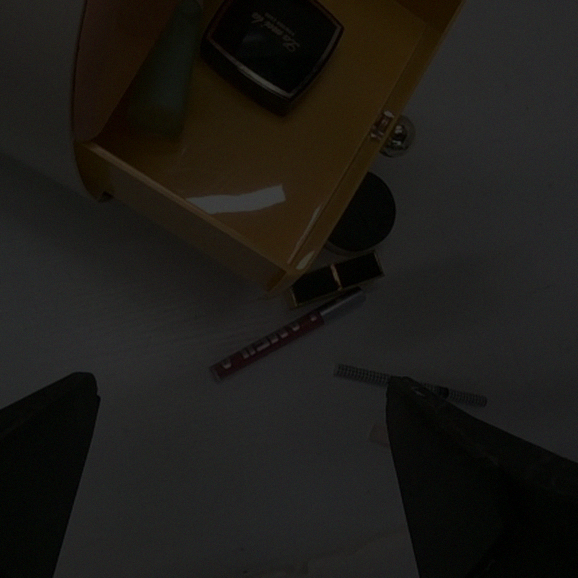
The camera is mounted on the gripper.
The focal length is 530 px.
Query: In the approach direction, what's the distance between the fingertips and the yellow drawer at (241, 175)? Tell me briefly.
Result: About 18.2 centimetres, forward only.
